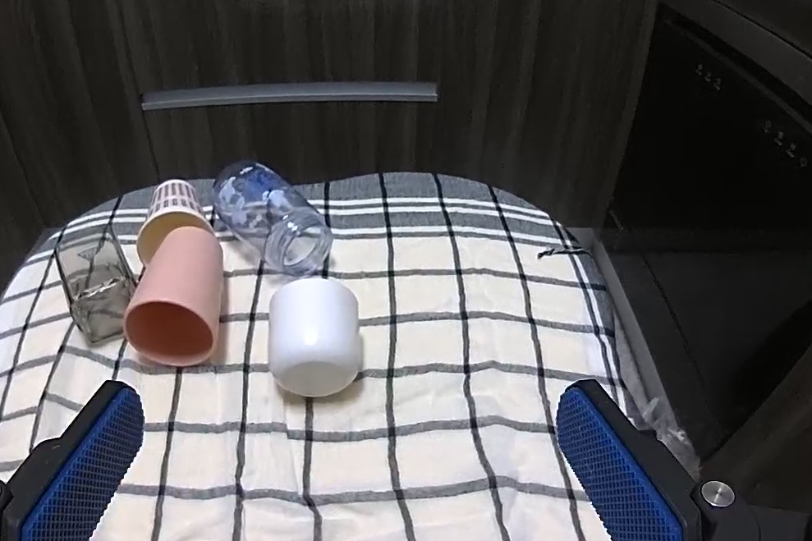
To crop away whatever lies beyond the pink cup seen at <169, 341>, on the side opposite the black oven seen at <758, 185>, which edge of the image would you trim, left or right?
Left.
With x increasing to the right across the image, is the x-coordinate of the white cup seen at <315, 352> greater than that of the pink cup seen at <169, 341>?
Yes.
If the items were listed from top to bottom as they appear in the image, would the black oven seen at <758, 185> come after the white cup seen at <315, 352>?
No.
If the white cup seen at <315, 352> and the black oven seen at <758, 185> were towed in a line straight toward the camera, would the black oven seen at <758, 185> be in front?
No.
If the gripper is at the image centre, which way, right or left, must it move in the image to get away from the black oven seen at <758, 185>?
Left.
